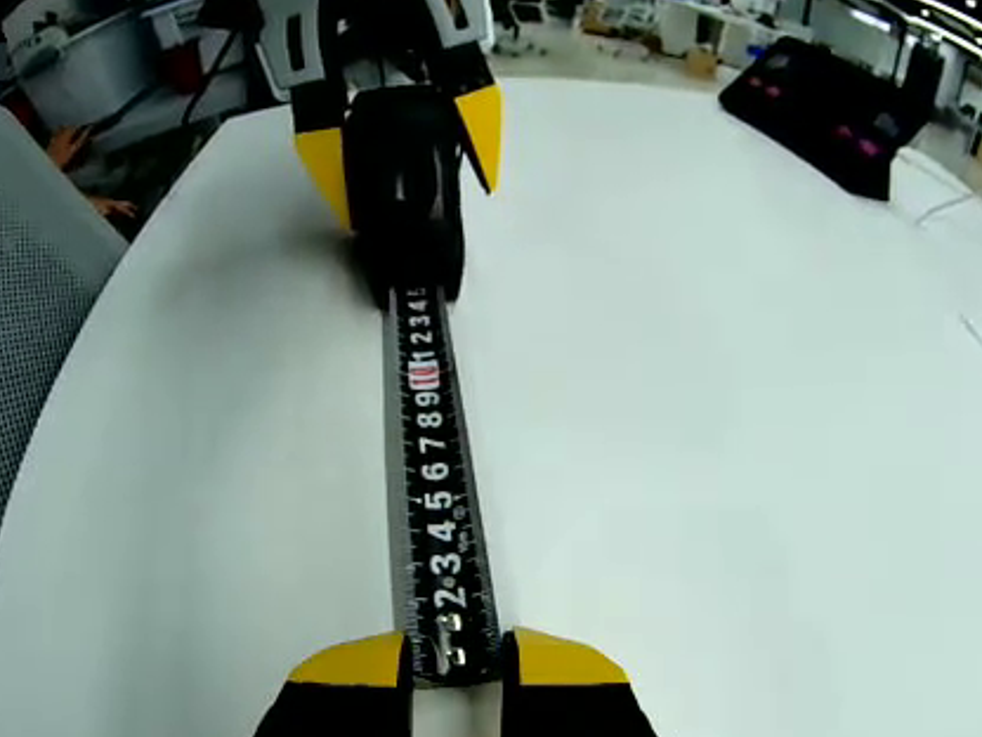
<question>How wide is the tape measure from the gripper's point of view (millimeters)?</question>
<answer>~25 mm.</answer>
<question>How far off is the tape measure from whoever took this picture (millimeters)?</question>
<answer>~118 mm.</answer>
